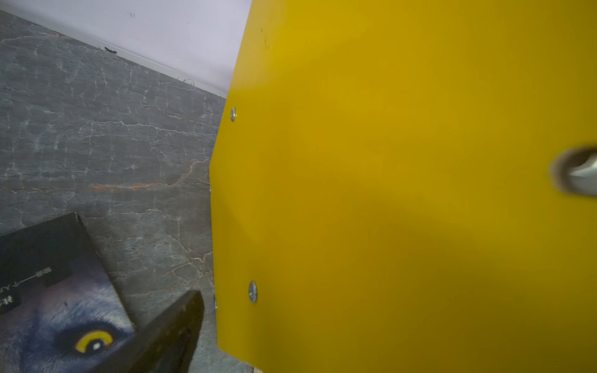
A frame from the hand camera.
point-to-point distance pixel (109, 254)–pixel (336, 45) (inches): 10
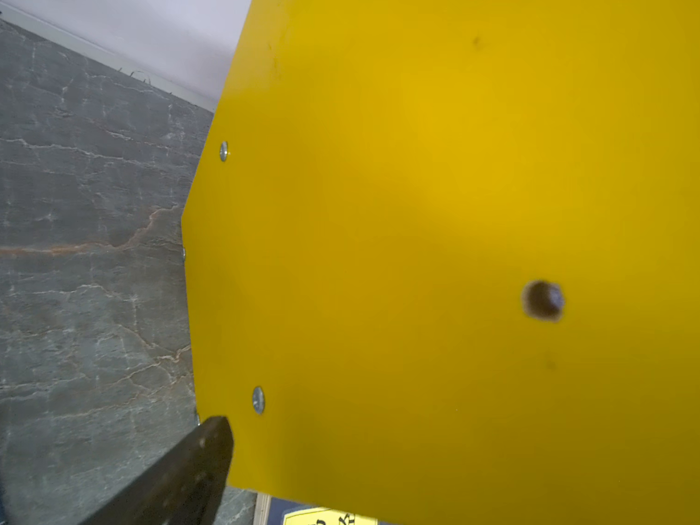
point-to-point distance pixel (184, 142)–pixel (355, 100) (inches): 12
